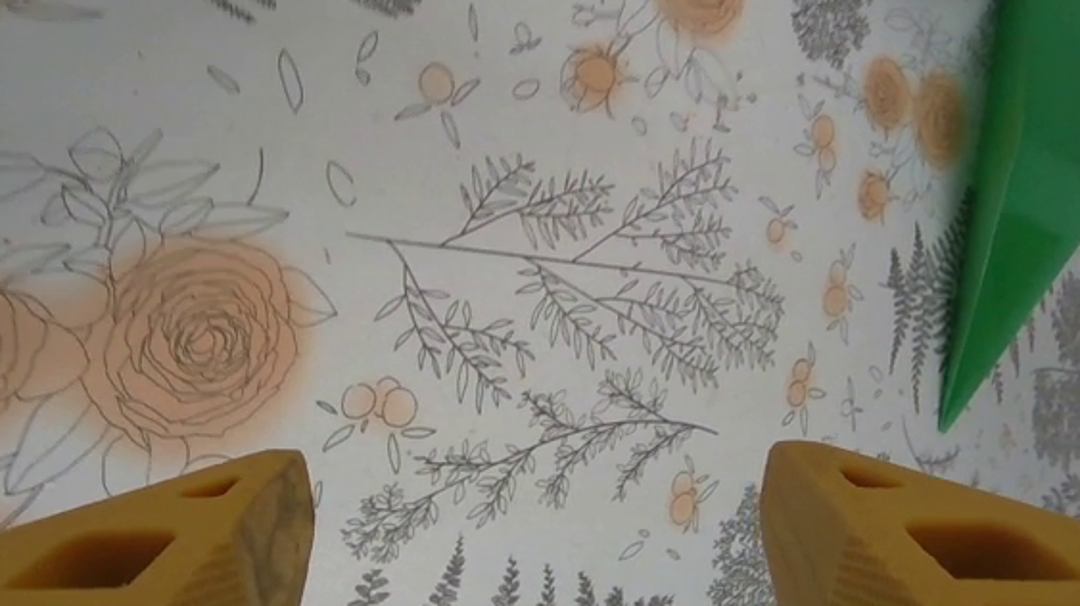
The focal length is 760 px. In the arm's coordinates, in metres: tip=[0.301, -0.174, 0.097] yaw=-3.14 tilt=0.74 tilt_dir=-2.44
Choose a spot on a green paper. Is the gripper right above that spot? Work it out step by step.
Green paper: pixel (1059, 146)
Where the gripper would land: (310, 367)
Gap right in the picture: about 0.298 m
Gap up in the picture: about 0.055 m
Picture right, in the arm's axes = (cos(yaw), sin(yaw)) = (cos(-3.14), sin(-3.14)) = (-1.000, -0.002)
Picture up, in the arm's axes = (-sin(yaw), cos(yaw)) = (0.002, -1.000)
Move = gap right * picture right + gap up * picture up = 0.298 * (-1.000, -0.002) + 0.055 * (0.002, -1.000) = (-0.298, -0.056) m
Target = tip + move = (0.301, -0.174) + (-0.298, -0.056) = (0.003, -0.230) m
Distance to move = sqrt((-0.298)^2 + (-0.056)^2) = 0.303 m
Lined up (within 0.02 m)? 0.303 >= 0.02, so no
